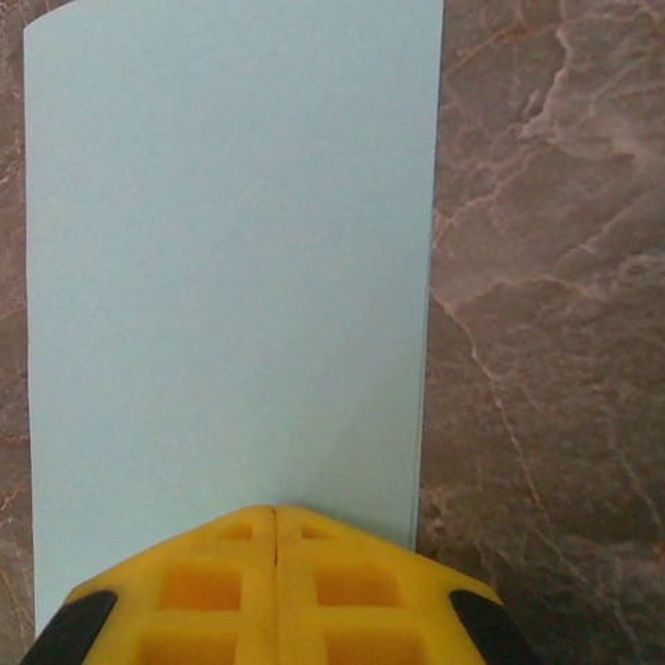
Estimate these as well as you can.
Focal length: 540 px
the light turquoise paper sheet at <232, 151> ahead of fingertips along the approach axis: 1.0cm
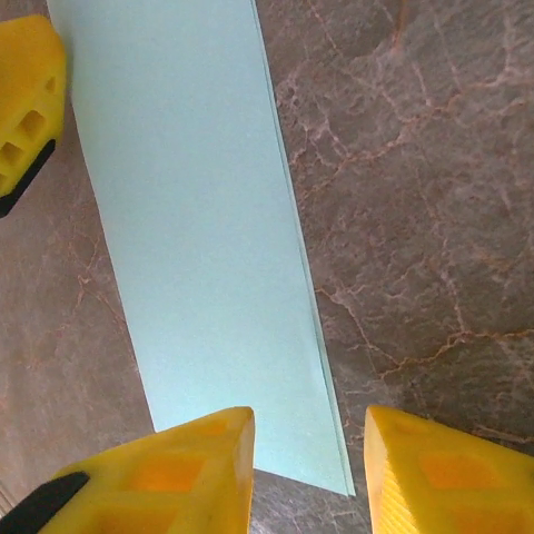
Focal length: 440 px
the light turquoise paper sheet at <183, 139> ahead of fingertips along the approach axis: 6.0cm
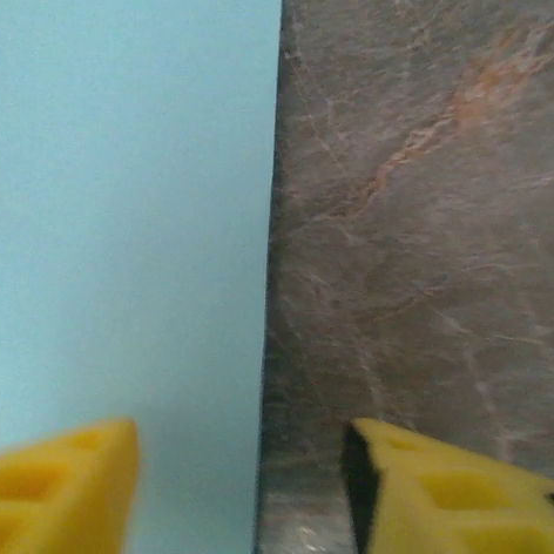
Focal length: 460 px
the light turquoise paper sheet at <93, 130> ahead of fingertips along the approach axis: 4.2cm
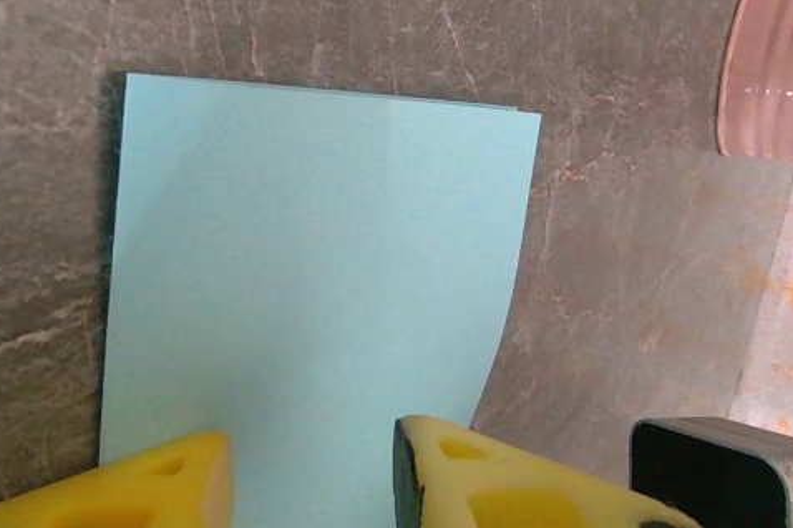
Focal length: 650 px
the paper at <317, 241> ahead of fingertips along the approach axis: 1.8cm
